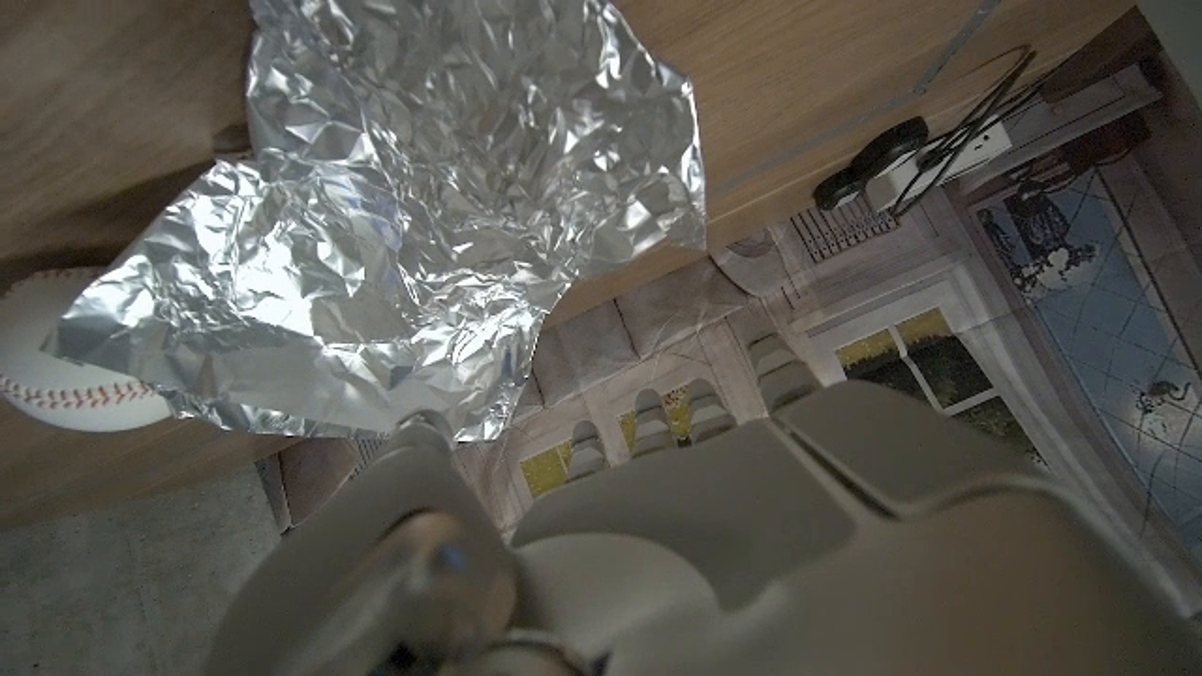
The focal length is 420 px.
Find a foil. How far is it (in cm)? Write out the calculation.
Pixel: (434, 209)
Endpoints: (153, 221), (705, 221)
Apparent size = 705 − 153 = 552 px
Real size ≈ 21.4 cm
Depth = focal length × real size ÷ apparent size = 420 × 21.4 ÷ 552 = 16.3 cm
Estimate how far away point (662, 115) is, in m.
0.129
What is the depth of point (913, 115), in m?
0.446
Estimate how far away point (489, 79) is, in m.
0.118
